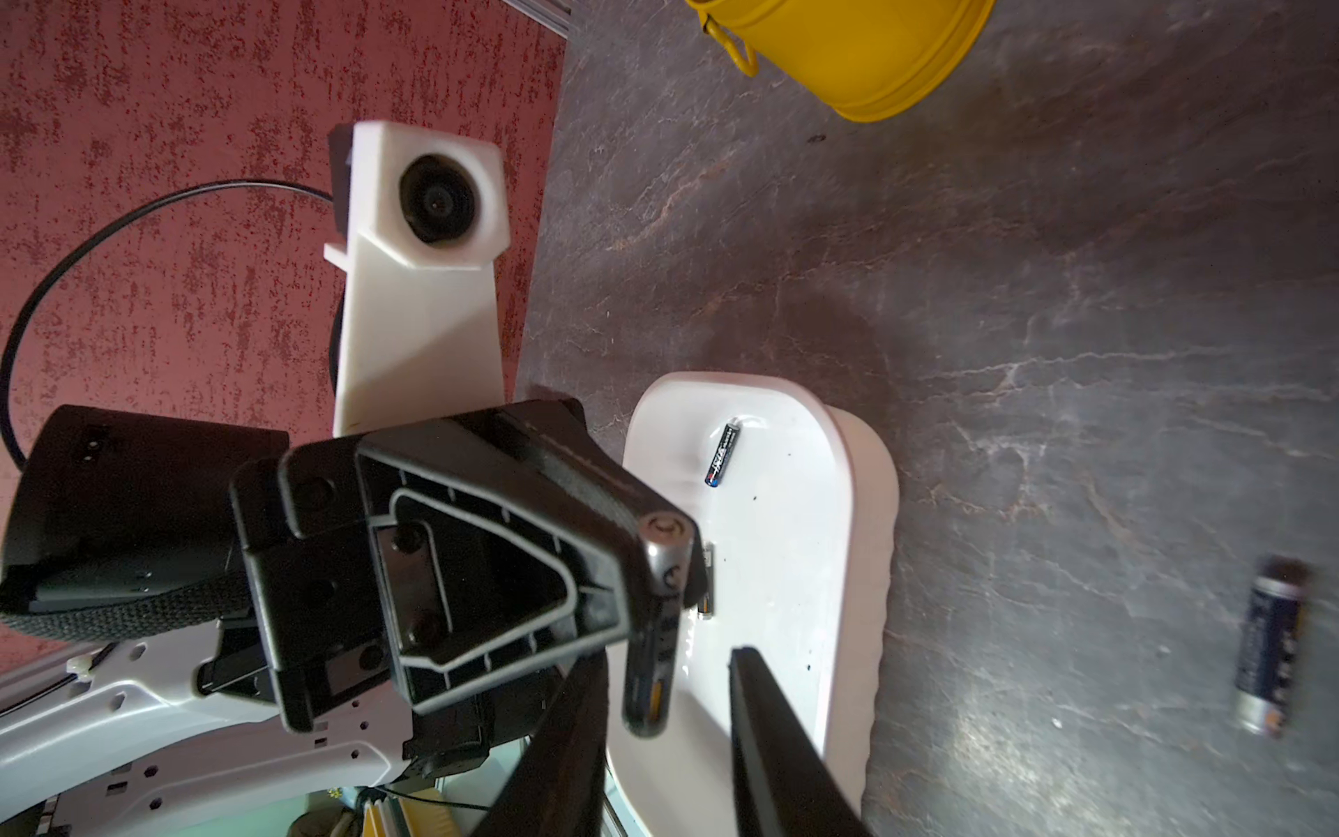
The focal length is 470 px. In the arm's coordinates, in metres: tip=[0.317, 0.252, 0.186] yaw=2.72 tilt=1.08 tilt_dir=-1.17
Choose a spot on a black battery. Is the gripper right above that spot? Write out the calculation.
Black battery: at (646, 696)
Going straight down, the gripper lands at: (663, 677)
Offset right in the picture ≈ 0.006 m, ignoring height (the point only appears left of the landing spot because of the viewpoint)
Offset up in the picture ≈ -0.001 m
Picture right, in the arm's axes = (cos(yaw), sin(yaw)) = (cos(2.72), sin(2.72)) = (-0.912, 0.409)
Picture up, in the arm's axes = (-sin(yaw), cos(yaw)) = (-0.409, -0.912)
Move = offset right × picture right + offset up × picture up = 0.006 × (-0.912, 0.409) + (-0.001) × (-0.409, -0.912) = (-0.005, 0.003) m
New position = tip + move = (0.317, 0.252) + (-0.005, 0.003) = (0.312, 0.255) m
Length of the move = √((-0.005)² + 0.003²) = 0.006 m
Lined up (within 0.02 m)? 0.006 < 0.02, so yes
